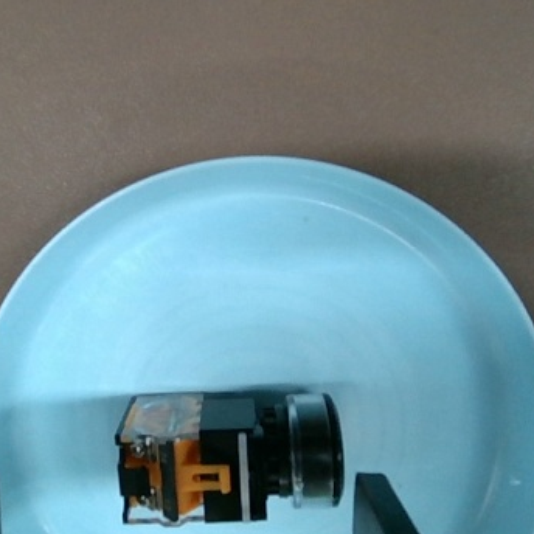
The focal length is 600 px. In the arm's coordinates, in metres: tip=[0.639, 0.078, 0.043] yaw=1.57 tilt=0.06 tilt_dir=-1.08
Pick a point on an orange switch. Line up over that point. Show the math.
Orange switch: pixel (228, 460)
Going straight down, the gripper lands at: (181, 486)
Gap right in the picture ~ 0.014 m
Gap up in the picture ~ 0.008 m
Picture right, in the arm's axes = (cos(yaw), sin(yaw)) = (cos(1.57), sin(1.57)) = (0.001, 1.000)
Picture up, in the arm's axes = (-sin(yaw), cos(yaw)) = (-1.000, 0.001)
Move = gap right * picture right + gap up * picture up = 0.014 * (0.001, 1.000) + 0.008 * (-1.000, 0.001) = (-0.008, 0.014) m
Goal = tip + move = (0.639, 0.078) + (-0.008, 0.014) = (0.631, 0.092) m
Distance to move = sqrt((-0.008)**2 + 0.014**2) = 0.016 m
Lined up already (within 0.02 m)? 0.016 < 0.02, so yes
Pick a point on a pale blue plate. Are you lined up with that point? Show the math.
Pale blue plate: pixel (256, 273)
Going straight down, the gripper lands at: (181, 486)
Gap right in the picture ~ 0.023 m
Gap up in the picture ~ 0.059 m
Picture right, in the arm's axes = (cos(yaw), sin(yaw)) = (cos(1.57), sin(1.57)) = (0.001, 1.000)
Picture up, in the arm's axes = (-sin(yaw), cos(yaw)) = (-1.000, 0.001)
Move = gap right * picture right + gap up * picture up = 0.023 * (0.001, 1.000) + 0.059 * (-1.000, 0.001) = (-0.059, 0.023) m
Goal = tip + move = (0.639, 0.078) + (-0.059, 0.023) = (0.580, 0.101) m
Distance to move = sqrt((-0.059)**2 + 0.023**2) = 0.063 m
Lined up (within 0.02 m)? 0.063 >= 0.02, so no
